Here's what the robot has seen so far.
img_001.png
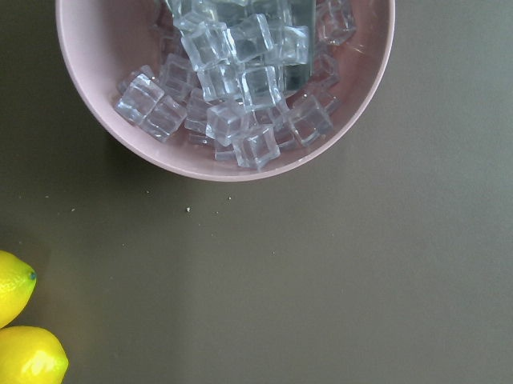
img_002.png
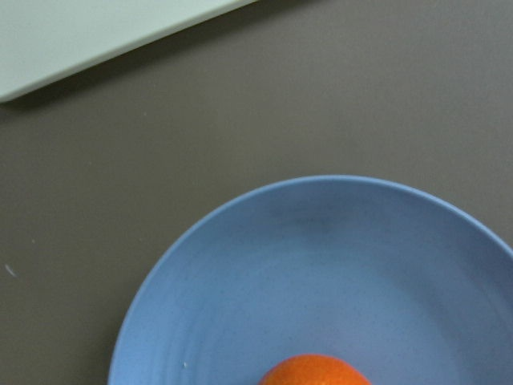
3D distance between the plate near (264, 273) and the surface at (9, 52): 8.7 in
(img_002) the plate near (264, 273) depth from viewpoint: 8.2 in
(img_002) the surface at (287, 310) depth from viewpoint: 8.0 in
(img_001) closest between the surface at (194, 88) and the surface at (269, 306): The surface at (194, 88)
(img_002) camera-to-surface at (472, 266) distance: 7.2 in
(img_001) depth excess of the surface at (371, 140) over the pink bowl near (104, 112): 3.8 in
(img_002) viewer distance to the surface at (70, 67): 9.4 in
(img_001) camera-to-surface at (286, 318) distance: 13.2 in
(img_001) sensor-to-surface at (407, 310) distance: 13.3 in
